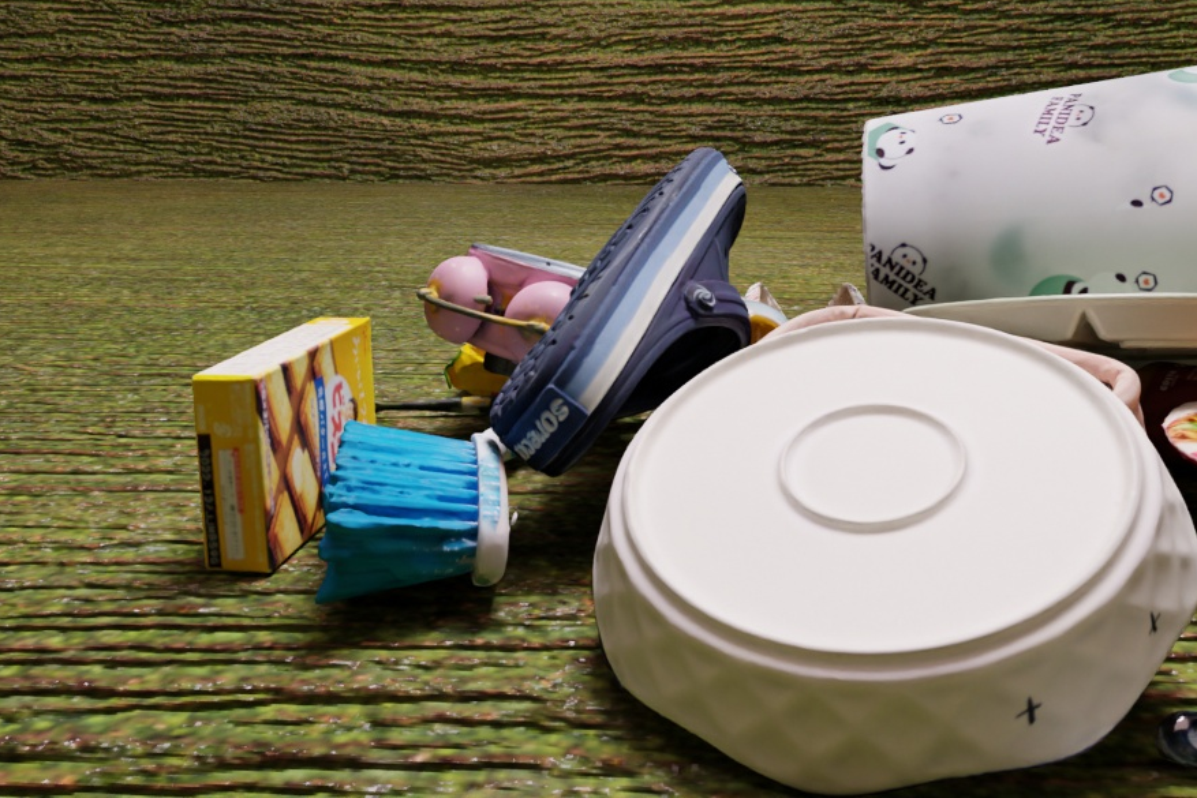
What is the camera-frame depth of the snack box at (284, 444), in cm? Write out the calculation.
Opposite edges: (282, 333), (282, 564)
Physical size across the line of sight ≈ 10.9 cm
Size in pixels = 564 − 333 = 231 px
Focal length ≈ 1250 px
Distance = focal length × physical size ÷ size in pixels = 1250 × 10.9 ÷ 231 = 59.0 cm
